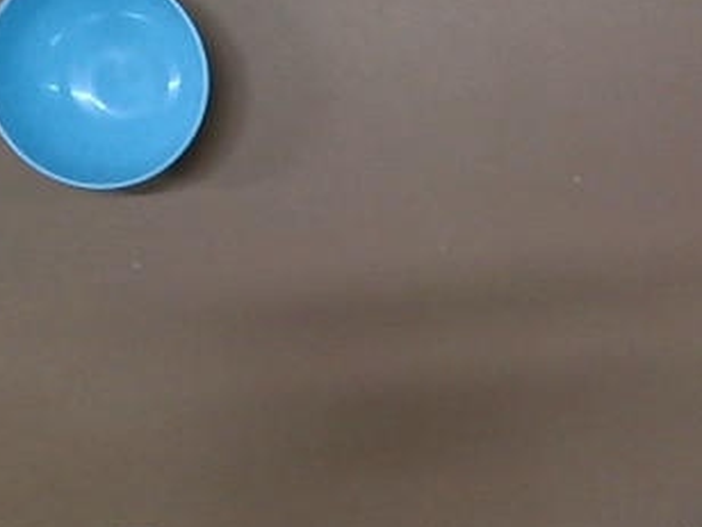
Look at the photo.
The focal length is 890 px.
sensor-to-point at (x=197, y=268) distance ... 617 millimeters
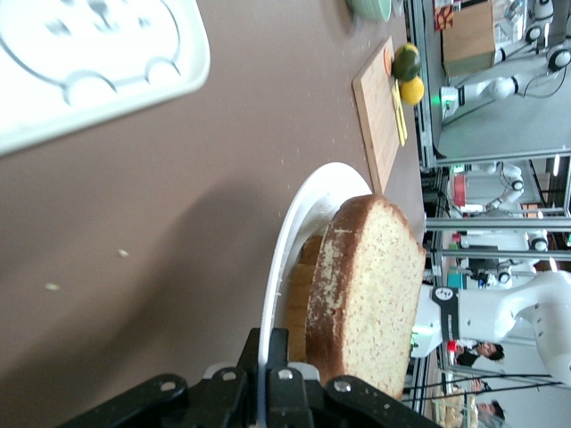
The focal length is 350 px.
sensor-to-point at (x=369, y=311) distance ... 180 millimeters
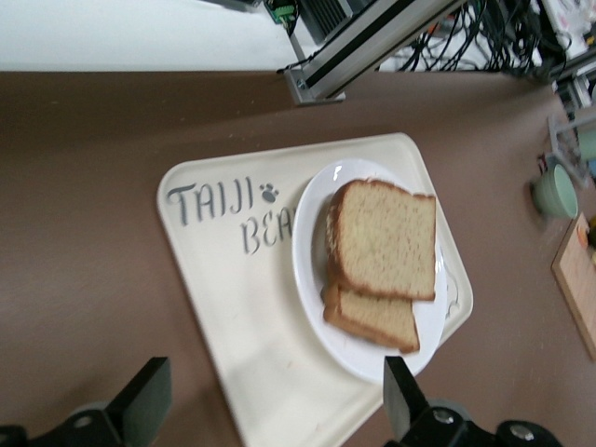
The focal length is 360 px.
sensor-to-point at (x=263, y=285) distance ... 312 millimeters
